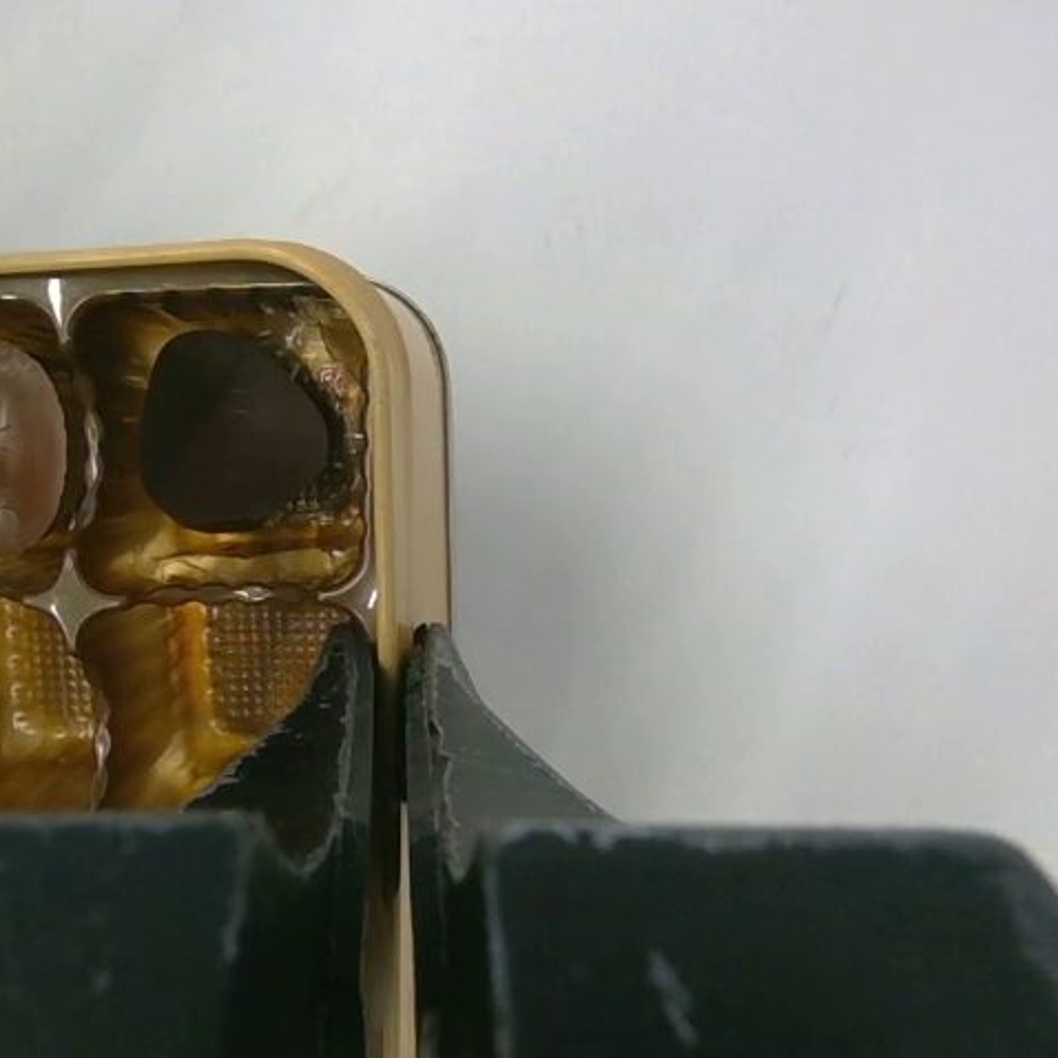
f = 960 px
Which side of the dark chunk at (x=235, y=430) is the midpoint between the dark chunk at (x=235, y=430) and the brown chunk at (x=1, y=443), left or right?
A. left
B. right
A
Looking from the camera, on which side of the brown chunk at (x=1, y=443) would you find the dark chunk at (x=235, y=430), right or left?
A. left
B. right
B
